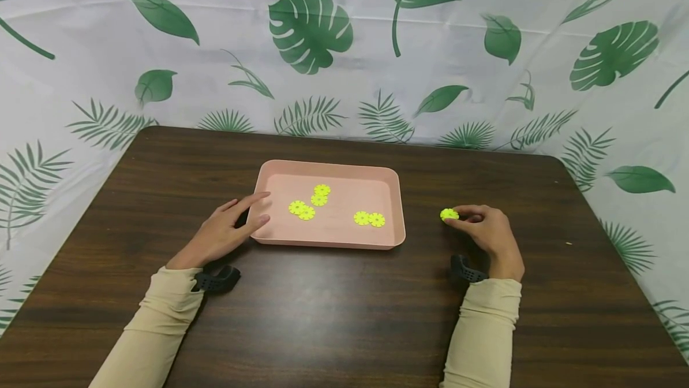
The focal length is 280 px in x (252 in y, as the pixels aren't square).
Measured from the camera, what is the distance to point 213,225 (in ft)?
1.441

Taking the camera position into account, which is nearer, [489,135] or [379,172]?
[379,172]

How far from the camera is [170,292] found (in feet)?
1.194

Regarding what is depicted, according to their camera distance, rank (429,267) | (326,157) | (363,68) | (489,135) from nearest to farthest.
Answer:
(429,267), (363,68), (326,157), (489,135)

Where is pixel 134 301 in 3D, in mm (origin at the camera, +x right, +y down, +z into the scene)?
(-302, 172, 398)

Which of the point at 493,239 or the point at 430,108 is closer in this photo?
the point at 493,239

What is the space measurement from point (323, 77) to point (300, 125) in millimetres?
136

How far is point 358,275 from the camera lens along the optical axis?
471 millimetres

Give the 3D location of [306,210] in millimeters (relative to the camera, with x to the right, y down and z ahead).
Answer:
(-72, 35, 524)

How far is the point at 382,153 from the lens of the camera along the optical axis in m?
0.676

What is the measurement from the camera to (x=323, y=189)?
0.557m

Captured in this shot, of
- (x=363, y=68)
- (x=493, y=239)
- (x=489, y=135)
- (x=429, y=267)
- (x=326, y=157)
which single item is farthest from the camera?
(x=489, y=135)

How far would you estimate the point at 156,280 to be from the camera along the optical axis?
379mm

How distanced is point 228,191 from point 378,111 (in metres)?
0.378

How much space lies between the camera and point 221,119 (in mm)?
619

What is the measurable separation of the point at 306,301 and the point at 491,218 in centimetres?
34.6

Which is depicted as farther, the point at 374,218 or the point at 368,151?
the point at 368,151

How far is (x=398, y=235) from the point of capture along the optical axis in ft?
1.703

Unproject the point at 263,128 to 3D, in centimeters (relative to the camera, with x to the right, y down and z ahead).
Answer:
(-19.0, -17.1, 64.4)

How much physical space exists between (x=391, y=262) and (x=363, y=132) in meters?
0.351

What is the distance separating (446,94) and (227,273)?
1.922ft

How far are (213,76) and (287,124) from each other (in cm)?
17.8

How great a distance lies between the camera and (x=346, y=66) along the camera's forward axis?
540mm
